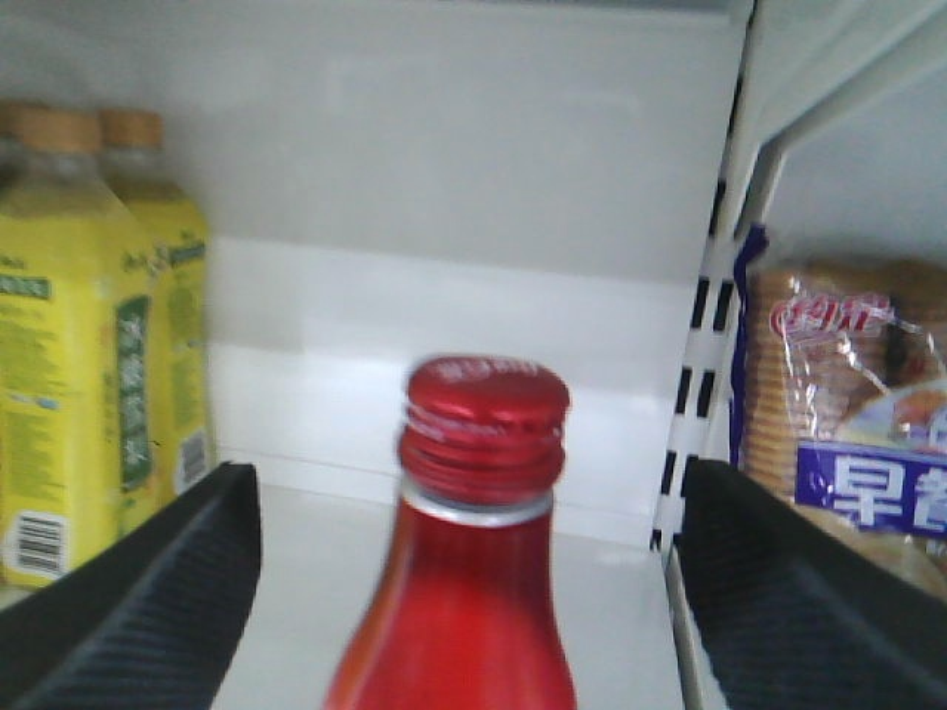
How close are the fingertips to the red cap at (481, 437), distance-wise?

About 1.9 centimeters

